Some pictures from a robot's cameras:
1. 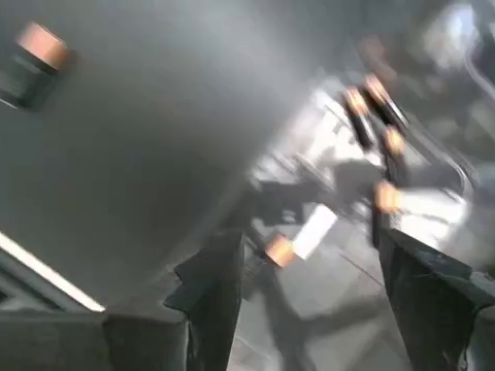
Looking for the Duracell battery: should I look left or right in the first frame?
left
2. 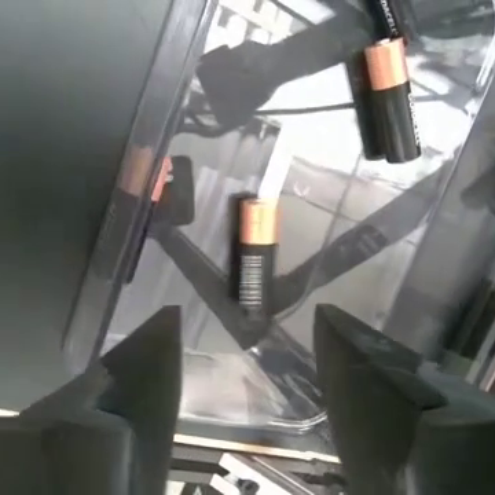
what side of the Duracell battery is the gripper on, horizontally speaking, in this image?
left
